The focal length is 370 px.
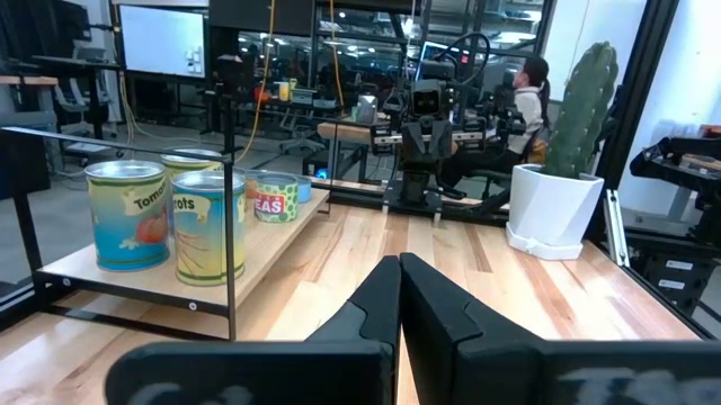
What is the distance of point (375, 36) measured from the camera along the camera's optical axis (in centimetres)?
354.0

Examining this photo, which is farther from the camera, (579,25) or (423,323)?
(579,25)

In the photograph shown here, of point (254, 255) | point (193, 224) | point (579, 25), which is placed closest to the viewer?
point (193, 224)

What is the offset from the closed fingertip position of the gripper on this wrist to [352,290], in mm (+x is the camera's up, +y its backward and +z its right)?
(-88, -351, -25)

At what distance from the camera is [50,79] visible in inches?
106.14

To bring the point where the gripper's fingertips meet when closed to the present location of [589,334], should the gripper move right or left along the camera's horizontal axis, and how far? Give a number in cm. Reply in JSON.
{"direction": "right", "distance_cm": 25.3}

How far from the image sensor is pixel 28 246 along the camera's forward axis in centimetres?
34.2

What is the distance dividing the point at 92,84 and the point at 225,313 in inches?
157.41

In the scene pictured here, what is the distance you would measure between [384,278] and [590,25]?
155.07 inches

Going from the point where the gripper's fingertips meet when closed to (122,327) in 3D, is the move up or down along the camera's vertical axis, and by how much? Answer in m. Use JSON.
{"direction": "down", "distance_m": 0.099}

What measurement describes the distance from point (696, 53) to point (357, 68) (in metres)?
2.679

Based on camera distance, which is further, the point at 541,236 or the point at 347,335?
the point at 541,236

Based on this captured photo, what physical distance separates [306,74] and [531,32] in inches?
85.82

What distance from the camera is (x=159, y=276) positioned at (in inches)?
14.18

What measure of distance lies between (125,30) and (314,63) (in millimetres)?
1755

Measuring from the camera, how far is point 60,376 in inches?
11.46

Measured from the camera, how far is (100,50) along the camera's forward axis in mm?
3518

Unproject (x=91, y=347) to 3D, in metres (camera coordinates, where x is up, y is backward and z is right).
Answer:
(-0.126, -0.323, -0.244)

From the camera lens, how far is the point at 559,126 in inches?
23.58

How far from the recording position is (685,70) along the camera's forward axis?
105.55 inches

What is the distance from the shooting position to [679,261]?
696 millimetres

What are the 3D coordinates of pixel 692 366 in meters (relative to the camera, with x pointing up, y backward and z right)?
(-0.016, -0.035, 0.032)

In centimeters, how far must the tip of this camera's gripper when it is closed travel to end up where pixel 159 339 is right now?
32.7

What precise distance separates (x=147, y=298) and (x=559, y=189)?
581 millimetres

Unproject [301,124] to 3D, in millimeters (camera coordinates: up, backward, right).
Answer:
(770, -3439, -591)

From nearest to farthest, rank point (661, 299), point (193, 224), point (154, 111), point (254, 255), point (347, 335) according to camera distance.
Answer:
point (347, 335)
point (193, 224)
point (254, 255)
point (661, 299)
point (154, 111)

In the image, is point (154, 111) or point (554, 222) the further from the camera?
point (154, 111)
